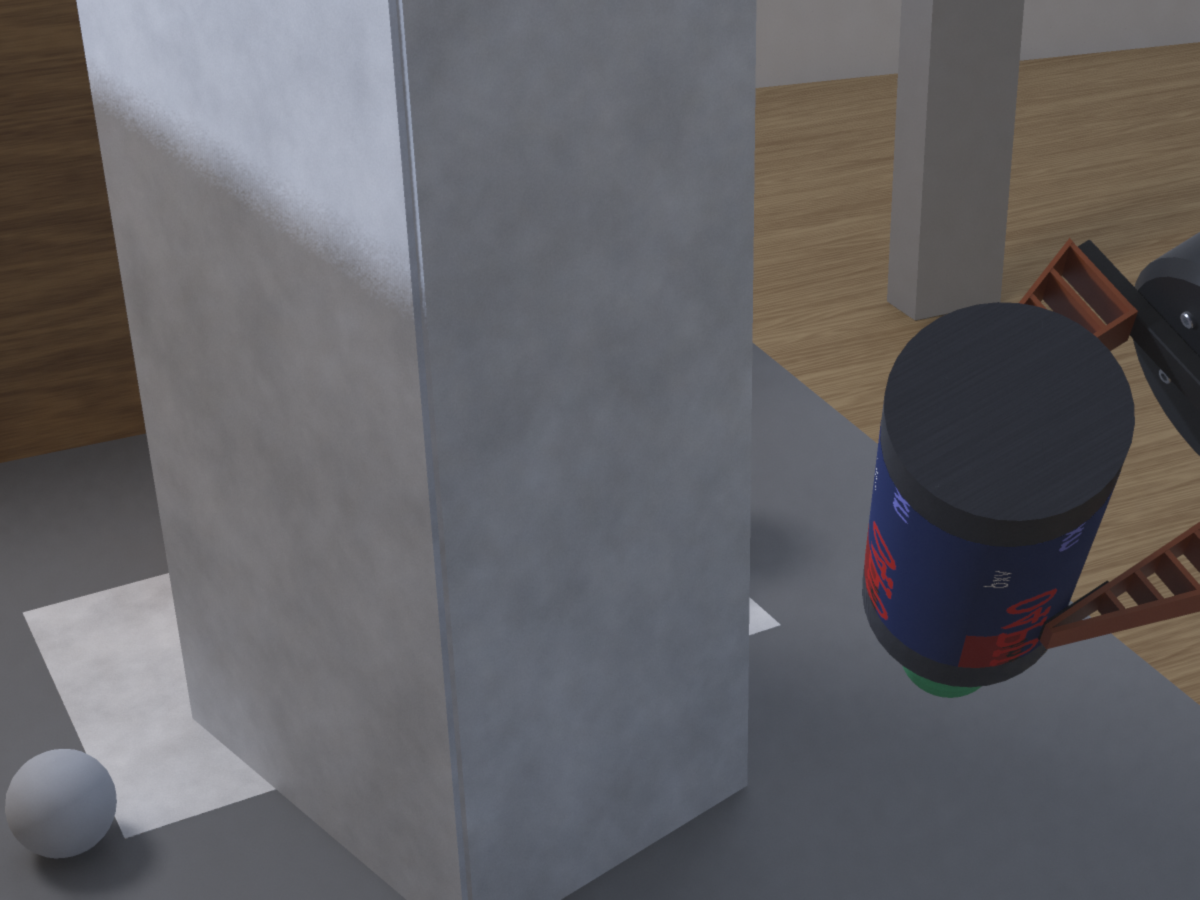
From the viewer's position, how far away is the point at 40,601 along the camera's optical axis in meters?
1.20

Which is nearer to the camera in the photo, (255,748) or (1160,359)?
(1160,359)

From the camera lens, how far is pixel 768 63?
183.94 inches

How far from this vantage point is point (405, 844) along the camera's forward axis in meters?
0.92

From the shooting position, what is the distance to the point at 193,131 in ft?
2.75

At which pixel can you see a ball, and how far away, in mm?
(60, 803), 946 mm

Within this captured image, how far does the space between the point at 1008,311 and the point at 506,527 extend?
1.334 feet

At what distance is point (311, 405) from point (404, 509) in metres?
0.07

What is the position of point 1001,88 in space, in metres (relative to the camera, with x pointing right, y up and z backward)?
(0.706, 0.636, -3.236)

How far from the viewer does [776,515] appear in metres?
1.28

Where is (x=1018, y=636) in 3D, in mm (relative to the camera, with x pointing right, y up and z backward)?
(111, -49, -488)

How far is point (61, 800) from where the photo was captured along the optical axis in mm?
946

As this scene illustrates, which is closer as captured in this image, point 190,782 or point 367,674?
point 367,674

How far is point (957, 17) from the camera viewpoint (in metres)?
3.14

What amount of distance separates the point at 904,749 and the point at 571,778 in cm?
22.7

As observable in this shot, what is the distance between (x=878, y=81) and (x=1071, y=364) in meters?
4.42

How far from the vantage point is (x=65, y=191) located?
1385 millimetres

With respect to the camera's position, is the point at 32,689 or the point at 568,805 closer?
the point at 568,805
